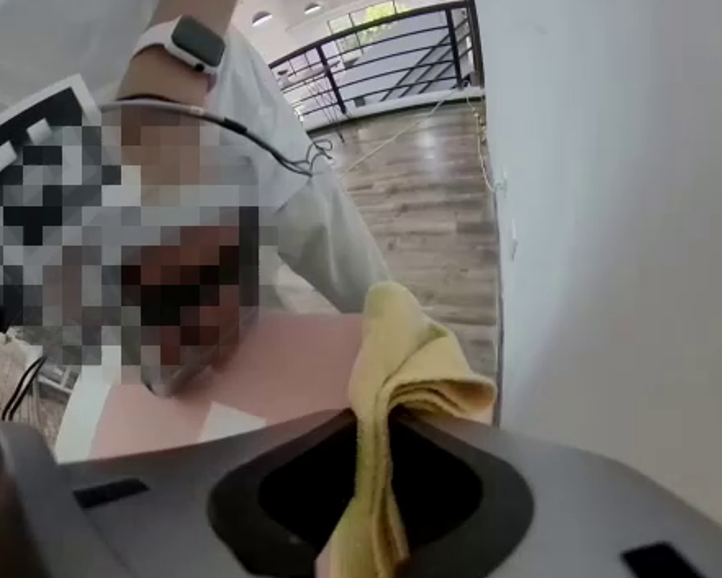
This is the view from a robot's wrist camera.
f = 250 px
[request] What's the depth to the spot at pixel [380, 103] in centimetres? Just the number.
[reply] 271
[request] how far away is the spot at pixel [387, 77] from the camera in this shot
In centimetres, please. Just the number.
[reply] 271
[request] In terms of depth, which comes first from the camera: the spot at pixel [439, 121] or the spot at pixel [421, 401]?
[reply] spot at pixel [421, 401]
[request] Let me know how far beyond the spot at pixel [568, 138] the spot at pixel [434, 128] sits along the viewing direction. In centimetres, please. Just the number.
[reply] 181
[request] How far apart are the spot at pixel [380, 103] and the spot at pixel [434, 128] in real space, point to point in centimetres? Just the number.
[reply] 116
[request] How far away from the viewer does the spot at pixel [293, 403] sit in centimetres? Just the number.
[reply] 13
